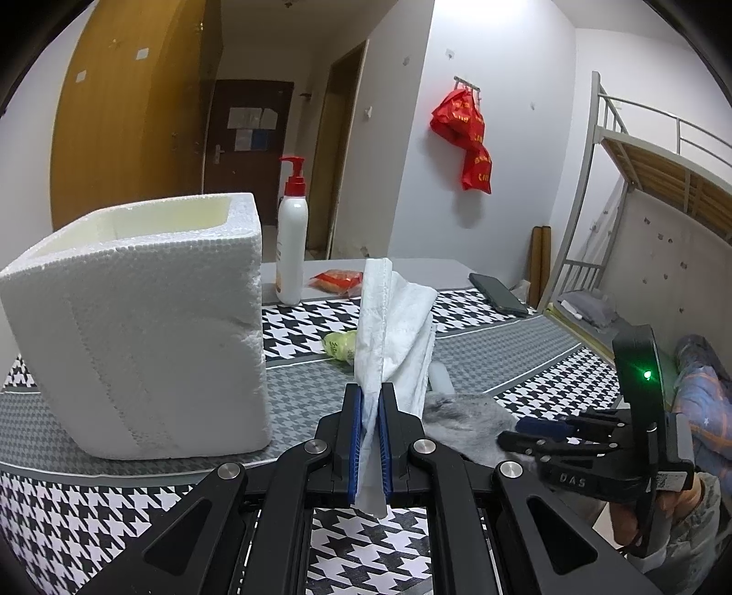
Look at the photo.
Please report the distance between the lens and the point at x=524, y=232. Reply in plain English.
The depth is 191.4 centimeters.

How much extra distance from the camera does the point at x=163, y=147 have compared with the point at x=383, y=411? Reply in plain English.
That's about 96.8 centimeters.

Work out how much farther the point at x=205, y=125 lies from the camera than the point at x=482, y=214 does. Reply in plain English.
Around 77.9 centimeters deeper.

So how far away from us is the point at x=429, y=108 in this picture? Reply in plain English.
112.3 centimeters, roughly.

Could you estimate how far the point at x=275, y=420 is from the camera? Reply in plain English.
It's roughly 21.9 centimeters from the lens.

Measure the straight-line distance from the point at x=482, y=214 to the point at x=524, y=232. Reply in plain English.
Somewhere around 56.3 centimeters.

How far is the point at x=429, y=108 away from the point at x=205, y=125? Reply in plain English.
approx 294.6 centimeters

